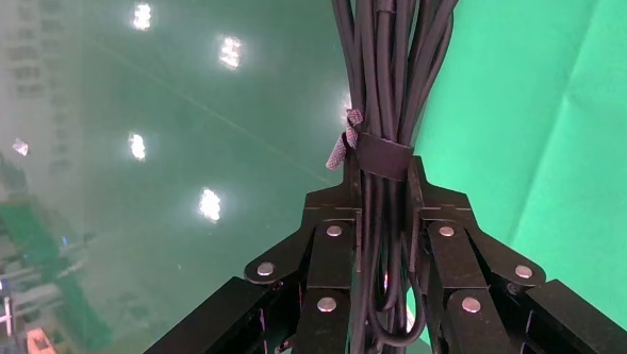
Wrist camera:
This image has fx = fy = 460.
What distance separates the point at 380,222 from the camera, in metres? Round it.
0.16m
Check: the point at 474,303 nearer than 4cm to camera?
no
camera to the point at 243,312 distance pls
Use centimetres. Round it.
10cm
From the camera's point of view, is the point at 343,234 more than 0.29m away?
no
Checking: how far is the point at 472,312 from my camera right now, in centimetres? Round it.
9cm
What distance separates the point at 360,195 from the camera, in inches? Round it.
6in
